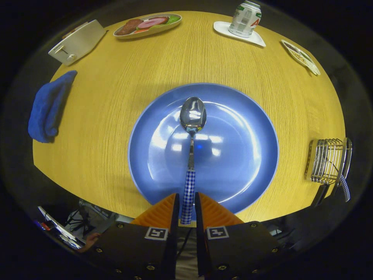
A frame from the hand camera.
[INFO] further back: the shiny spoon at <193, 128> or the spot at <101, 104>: the spot at <101, 104>
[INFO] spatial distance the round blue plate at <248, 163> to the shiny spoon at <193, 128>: 0.098m
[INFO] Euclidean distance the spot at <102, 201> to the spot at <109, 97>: 0.223m
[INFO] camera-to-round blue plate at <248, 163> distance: 0.166m
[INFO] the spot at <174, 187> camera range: 0.165m
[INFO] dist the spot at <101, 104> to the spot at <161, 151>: 0.152m
